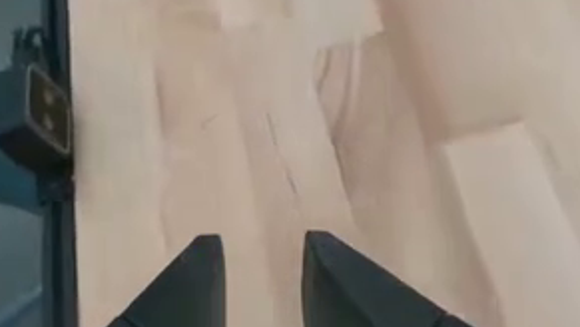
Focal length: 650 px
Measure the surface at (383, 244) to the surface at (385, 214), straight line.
1.5 centimetres
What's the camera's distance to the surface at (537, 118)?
33.5 centimetres
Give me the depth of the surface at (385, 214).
32.5 centimetres
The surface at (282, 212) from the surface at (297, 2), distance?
13.8 centimetres
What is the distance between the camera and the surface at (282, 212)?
33.5 centimetres
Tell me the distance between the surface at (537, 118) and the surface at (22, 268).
111.4 centimetres
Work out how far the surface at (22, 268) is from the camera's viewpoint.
121.5 centimetres
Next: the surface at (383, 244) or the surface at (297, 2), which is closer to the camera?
the surface at (383, 244)
